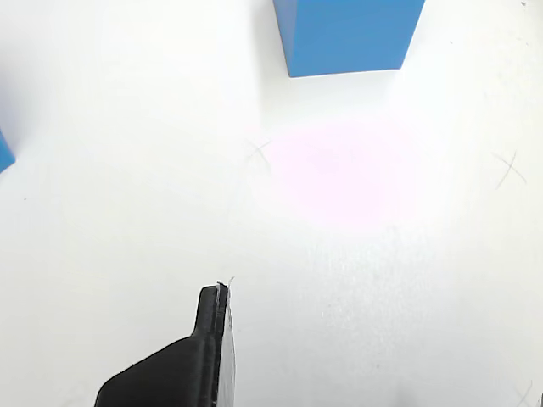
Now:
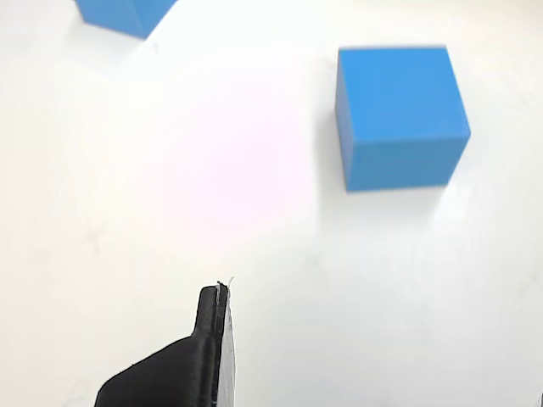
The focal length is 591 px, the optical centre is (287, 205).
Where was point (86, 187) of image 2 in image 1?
out of view
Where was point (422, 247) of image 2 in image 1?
[380, 130]
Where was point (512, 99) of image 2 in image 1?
out of view
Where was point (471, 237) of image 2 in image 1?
[434, 119]
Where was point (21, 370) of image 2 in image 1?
out of view
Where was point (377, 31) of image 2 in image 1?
out of view
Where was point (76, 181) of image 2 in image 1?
out of view
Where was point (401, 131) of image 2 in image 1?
out of view
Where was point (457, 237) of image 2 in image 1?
[419, 120]
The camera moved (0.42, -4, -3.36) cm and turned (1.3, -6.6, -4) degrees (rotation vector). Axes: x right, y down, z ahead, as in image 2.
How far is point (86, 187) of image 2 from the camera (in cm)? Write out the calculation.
Same point in image 1: out of view, so can't triangulate
Depth by eye ≈ 27.6 cm
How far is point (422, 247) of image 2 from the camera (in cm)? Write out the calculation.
Same point in image 1: (380, 130)
Lens distortion: small
Corrected for the turn = (380, 130) rotated by (-1.3, 6.6, 4) degrees = (456, 151)
Parallax in y = 151 - 247 = -96 px
Pixels from centre = 151 - 205 = -54 px
Depth = (focal length · move down - pixels from centre · move ahead) / parallax = (591 · (-4) - (-54) · (-3.36)) / (-96) = (-2364 - 181.44) / (-96) = -2545.44 / (-96) = 26.5 cm
